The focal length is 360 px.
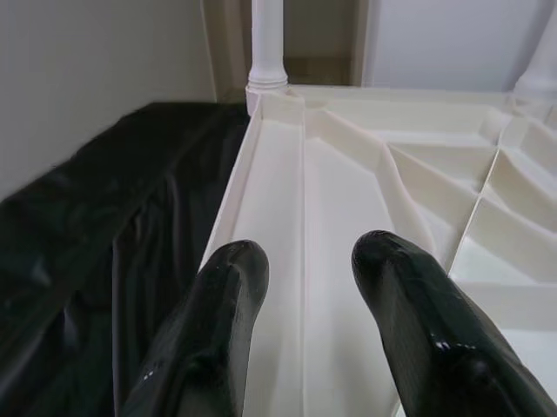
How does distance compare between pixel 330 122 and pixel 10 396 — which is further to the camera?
pixel 330 122

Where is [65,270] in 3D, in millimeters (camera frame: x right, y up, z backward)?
(-131, -37, -211)

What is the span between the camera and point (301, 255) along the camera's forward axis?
7.25 inches

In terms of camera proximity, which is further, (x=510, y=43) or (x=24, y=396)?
(x=510, y=43)

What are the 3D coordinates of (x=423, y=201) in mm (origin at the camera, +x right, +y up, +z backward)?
(92, 5, -229)

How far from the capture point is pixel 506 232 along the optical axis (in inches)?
7.47

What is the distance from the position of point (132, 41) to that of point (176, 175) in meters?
0.694

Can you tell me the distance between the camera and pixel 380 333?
3.35 inches

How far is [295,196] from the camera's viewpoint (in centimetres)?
23.3

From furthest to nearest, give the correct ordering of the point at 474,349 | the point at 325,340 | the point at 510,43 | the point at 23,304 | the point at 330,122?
the point at 510,43 → the point at 330,122 → the point at 23,304 → the point at 325,340 → the point at 474,349

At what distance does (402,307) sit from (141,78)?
0.919 metres

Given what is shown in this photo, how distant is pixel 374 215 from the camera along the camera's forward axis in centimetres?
21.7

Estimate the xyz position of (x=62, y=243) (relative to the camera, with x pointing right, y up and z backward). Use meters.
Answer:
(-0.144, -0.022, -0.228)

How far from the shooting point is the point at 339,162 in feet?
0.927

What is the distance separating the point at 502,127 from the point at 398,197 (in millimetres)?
161

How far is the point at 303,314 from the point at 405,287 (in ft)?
0.281

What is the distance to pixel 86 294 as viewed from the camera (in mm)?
195

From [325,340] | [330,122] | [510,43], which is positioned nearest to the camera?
[325,340]

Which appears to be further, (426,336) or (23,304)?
(23,304)

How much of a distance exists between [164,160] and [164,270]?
14.4cm

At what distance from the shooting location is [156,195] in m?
0.273

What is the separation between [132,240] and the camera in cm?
23.0

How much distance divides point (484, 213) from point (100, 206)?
0.849 feet
